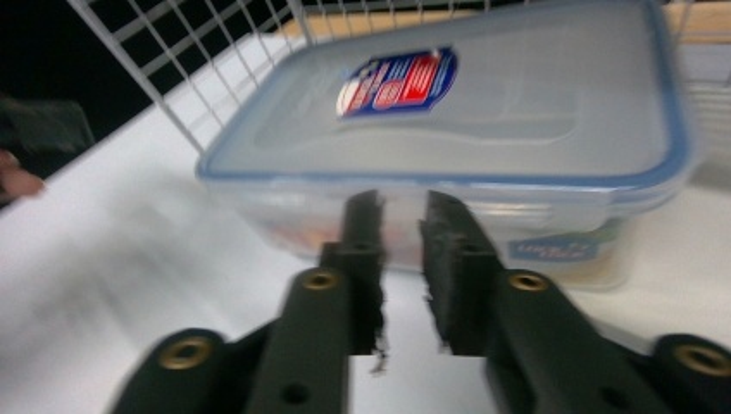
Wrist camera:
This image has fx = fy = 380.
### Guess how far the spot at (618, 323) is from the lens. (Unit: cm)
14.2

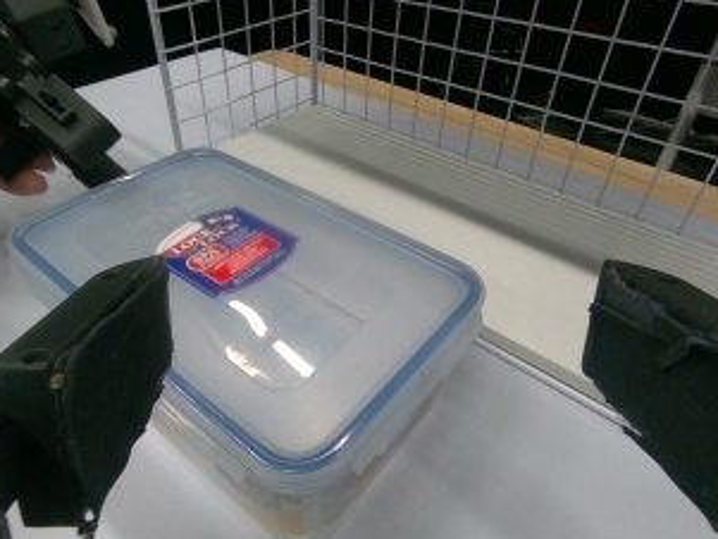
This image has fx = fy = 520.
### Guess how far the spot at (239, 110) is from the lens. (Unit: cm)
49.9

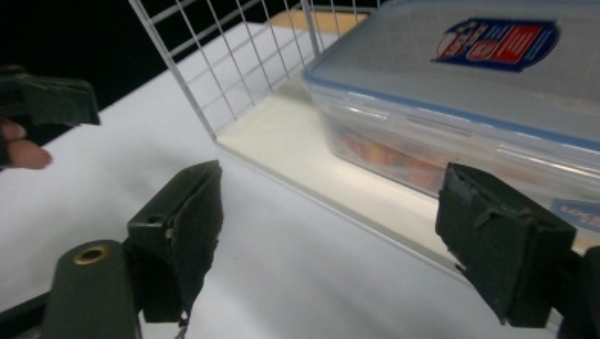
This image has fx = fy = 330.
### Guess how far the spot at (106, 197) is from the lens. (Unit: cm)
30.7

